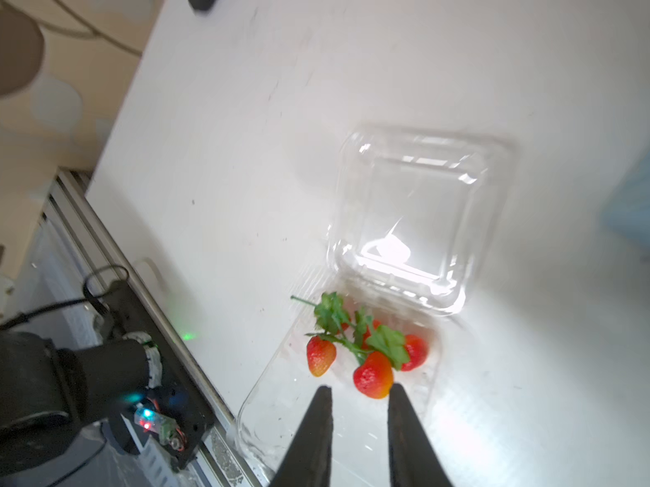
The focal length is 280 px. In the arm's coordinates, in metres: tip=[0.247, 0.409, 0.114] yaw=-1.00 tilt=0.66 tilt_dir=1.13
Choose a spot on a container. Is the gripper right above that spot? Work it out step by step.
Container: at (421, 189)
Going straight down, the gripper lands at: (403, 344)
Error right in the picture ≈ 0.010 m
Error up in the picture ≈ 0.096 m
Picture right, in the arm's axes = (cos(yaw), sin(yaw)) = (cos(-1.00), sin(-1.00)) = (0.540, -0.841)
Picture up, in the arm's axes = (-sin(yaw), cos(yaw)) = (0.841, 0.540)
Move = error right × picture right + error up × picture up = 0.010 × (0.540, -0.841) + 0.096 × (0.841, 0.540) = (0.086, 0.043) m
Target = tip + move = (0.247, 0.409) + (0.086, 0.043) = (0.333, 0.452) m
Distance to move = √(0.086² + 0.043²) = 0.096 m
Lined up (within 0.02 m)? 0.096 ≥ 0.02, so no
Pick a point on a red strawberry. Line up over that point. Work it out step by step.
Red strawberry: at (374, 378)
Going straight down, the gripper lands at: (403, 344)
Error right in the picture ≈ -0.015 m
Error up in the picture ≈ -0.018 m
Picture right, in the arm's axes = (cos(yaw), sin(yaw)) = (cos(-1.00), sin(-1.00)) = (0.540, -0.841)
Picture up, in the arm's axes = (-sin(yaw), cos(yaw)) = (0.841, 0.540)
Move = error right × picture right + error up × picture up = -0.015 × (0.540, -0.841) + (-0.018) × (0.841, 0.540) = (-0.023, 0.003) m
Target = tip + move = (0.247, 0.409) + (-0.023, 0.003) = (0.224, 0.412) m
Distance to move = √((-0.023)² + 0.003²) = 0.023 m
Lined up to begin with (within 0.02 m)? 0.023 ≥ 0.02, so no
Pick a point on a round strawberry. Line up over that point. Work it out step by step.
Round strawberry: at (415, 345)
Going straight down, the gripper lands at: (403, 344)
Error right in the picture ≈ 0.006 m
Error up in the picture ≈ -0.002 m
Picture right, in the arm's axes = (cos(yaw), sin(yaw)) = (cos(-1.00), sin(-1.00)) = (0.540, -0.841)
Picture up, in the arm's axes = (-sin(yaw), cos(yaw)) = (0.841, 0.540)
Move = error right × picture right + error up × picture up = 0.006 × (0.540, -0.841) + (-0.002) × (0.841, 0.540) = (0.002, -0.006) m
Target = tip + move = (0.247, 0.409) + (0.002, -0.006) = (0.249, 0.403) m
Distance to move = √(0.002² + (-0.006)²) = 0.006 m
Lined up to begin with (within 0.02 m)? 0.006 < 0.02, so yes
